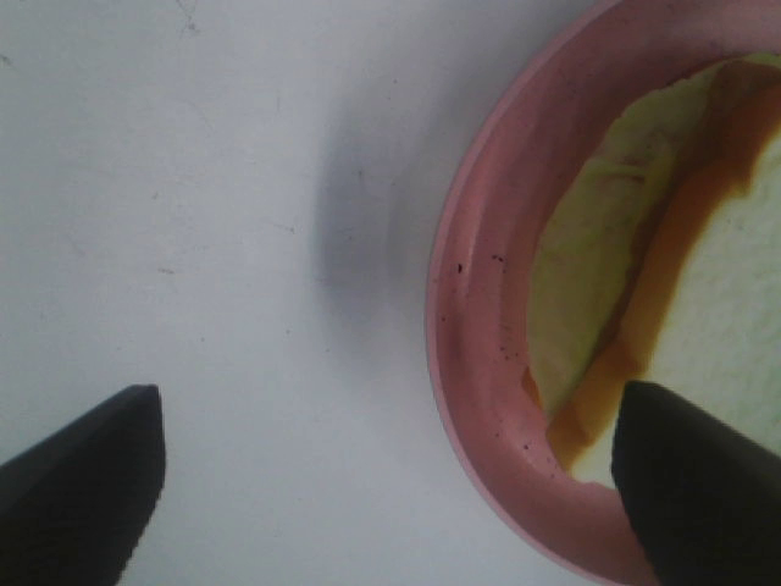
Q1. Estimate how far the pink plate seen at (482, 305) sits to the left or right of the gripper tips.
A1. 3.3 cm to the right

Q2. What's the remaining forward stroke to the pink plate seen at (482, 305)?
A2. 8.9 cm

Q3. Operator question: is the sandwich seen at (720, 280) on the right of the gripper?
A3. yes

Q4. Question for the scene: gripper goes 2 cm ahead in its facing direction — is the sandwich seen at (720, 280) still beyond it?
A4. yes

